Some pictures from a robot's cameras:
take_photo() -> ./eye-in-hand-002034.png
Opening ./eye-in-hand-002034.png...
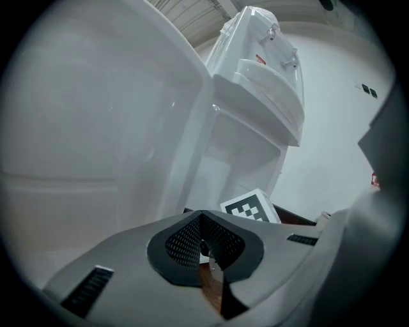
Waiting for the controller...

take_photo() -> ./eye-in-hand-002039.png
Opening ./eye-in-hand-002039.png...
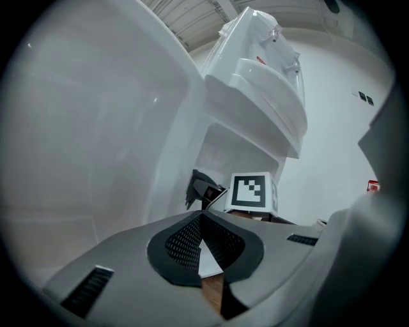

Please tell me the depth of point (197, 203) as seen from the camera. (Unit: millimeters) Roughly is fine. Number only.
336
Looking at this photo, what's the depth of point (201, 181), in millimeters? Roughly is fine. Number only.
243
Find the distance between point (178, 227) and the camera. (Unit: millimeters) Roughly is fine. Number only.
68
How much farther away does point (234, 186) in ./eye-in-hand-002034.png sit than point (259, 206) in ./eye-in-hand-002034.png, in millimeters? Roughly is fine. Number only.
247
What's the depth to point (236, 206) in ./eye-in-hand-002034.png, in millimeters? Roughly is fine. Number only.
132
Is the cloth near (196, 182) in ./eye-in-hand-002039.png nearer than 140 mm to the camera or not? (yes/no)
no
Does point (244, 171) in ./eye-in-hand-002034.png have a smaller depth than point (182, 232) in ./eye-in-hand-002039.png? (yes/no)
no
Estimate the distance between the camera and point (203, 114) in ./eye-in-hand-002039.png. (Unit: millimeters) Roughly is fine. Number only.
124
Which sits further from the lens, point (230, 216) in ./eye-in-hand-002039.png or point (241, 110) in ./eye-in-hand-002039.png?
point (241, 110) in ./eye-in-hand-002039.png
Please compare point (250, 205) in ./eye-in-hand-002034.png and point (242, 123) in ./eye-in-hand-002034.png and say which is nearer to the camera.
point (250, 205) in ./eye-in-hand-002034.png
